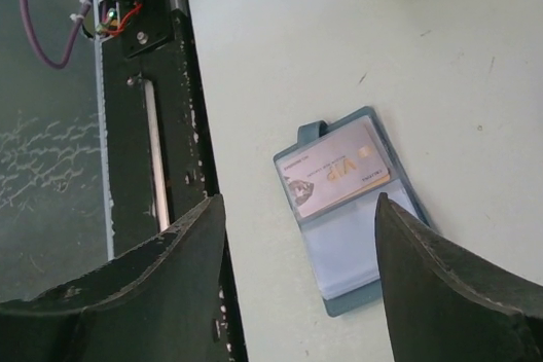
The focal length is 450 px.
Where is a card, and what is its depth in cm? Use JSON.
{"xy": [336, 169], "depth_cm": 38.9}
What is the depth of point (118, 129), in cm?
51.3
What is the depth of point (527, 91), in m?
0.36
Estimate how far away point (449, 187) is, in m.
0.36
